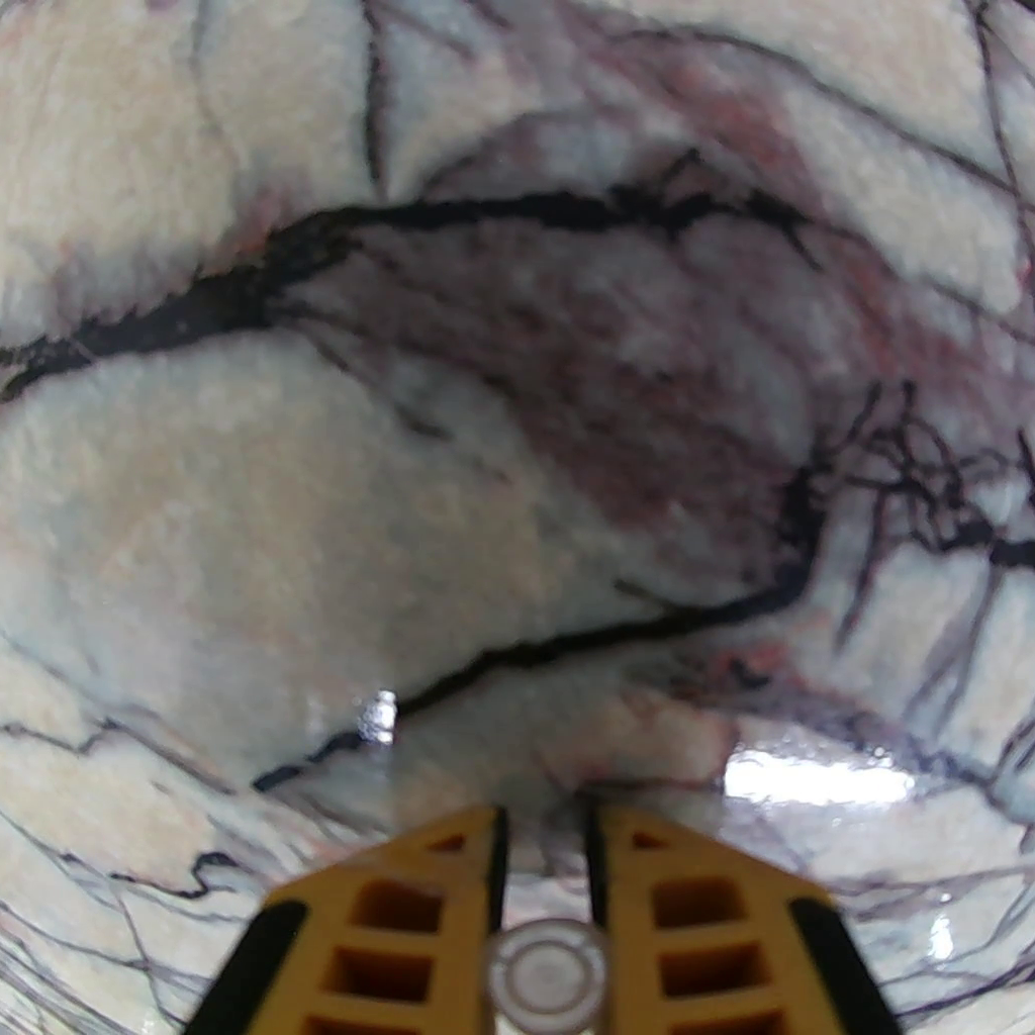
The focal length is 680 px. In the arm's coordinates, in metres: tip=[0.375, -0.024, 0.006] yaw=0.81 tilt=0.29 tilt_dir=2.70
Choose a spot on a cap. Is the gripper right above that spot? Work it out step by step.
Cap: pixel (548, 968)
Spot straight below the gripper: (509, 808)
Gap right in the image ~ 0.008 m
Gap up in the image ~ 0.008 m, after correcting for the viewing angle (in raw pixels, the point is below the landing spot)
Image right, in the arm's axes = (cos(yaw), sin(yaw)) = (cos(0.81), sin(0.81)) = (0.689, 0.724)
Image up, in the arm's axes = (-sin(yaw), cos(yaw)) = (-0.724, 0.689)
Move = gap right * image right + gap up * image up = 0.008 * (0.689, 0.724) + 0.008 * (-0.724, 0.689) = (0.000, 0.011) m
Target = tip + move = (0.375, -0.024) + (0.000, 0.011) = (0.375, -0.013) m
Distance to move = sqrt(0.000**2 + 0.011**2) = 0.011 m
Lined up (within 0.02 m)? 0.011 < 0.02, so yes
